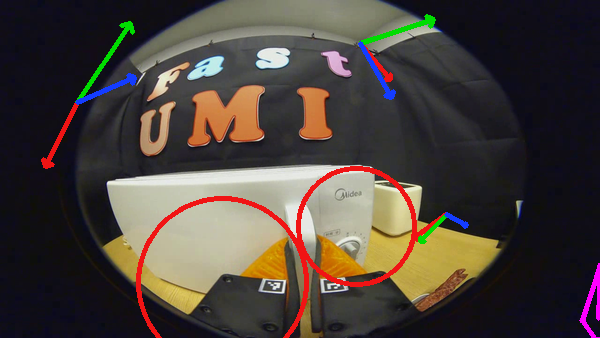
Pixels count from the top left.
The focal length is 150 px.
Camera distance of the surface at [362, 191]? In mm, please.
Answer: 170 mm
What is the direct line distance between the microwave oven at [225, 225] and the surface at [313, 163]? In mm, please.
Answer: 583 mm
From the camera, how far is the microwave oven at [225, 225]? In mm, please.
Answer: 136 mm
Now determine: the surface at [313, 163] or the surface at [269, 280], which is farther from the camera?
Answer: the surface at [313, 163]
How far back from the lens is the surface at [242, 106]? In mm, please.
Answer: 607 mm
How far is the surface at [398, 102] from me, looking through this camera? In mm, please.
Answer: 638 mm
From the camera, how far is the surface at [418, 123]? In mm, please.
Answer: 540 mm
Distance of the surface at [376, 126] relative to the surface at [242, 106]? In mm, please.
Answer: 692 mm
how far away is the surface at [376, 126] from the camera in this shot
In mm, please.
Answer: 705 mm
